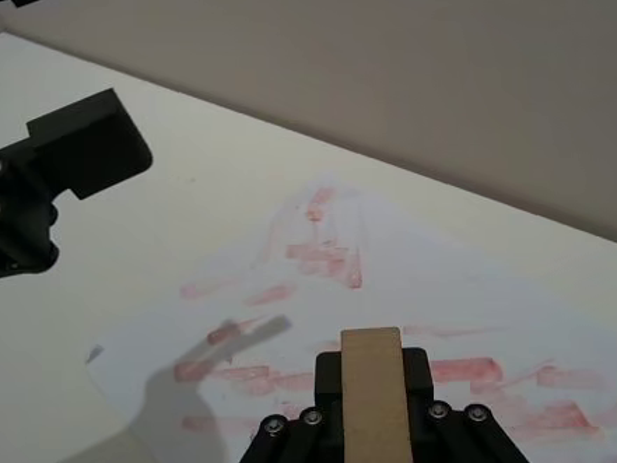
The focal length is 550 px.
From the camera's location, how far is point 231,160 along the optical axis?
43.7 centimetres

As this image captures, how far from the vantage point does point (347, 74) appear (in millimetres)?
385

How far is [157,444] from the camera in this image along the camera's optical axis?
0.291 metres

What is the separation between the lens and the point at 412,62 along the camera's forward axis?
1.124ft

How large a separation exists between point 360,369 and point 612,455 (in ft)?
0.558

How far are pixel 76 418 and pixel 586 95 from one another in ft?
1.070

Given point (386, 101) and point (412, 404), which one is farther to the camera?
point (386, 101)

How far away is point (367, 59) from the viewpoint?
365mm

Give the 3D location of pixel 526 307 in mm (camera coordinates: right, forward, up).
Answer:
(124, 303, -43)

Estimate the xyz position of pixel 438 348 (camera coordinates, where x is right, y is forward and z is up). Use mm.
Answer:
(71, 296, -64)

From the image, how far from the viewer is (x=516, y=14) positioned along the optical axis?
277mm

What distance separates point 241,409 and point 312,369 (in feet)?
0.139

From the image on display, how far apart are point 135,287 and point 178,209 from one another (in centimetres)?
7.1

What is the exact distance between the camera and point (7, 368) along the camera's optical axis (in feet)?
1.125

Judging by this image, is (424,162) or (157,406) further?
(424,162)

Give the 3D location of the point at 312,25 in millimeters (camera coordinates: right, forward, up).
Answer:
(3, 378, 141)

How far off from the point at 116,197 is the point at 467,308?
0.906 ft

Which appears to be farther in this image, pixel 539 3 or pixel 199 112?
pixel 199 112

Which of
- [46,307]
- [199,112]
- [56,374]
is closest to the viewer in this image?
[56,374]

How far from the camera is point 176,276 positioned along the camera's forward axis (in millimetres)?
367

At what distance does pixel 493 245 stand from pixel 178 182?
23.9cm

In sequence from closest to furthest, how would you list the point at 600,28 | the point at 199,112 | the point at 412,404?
the point at 412,404, the point at 600,28, the point at 199,112

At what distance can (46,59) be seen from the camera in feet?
1.988
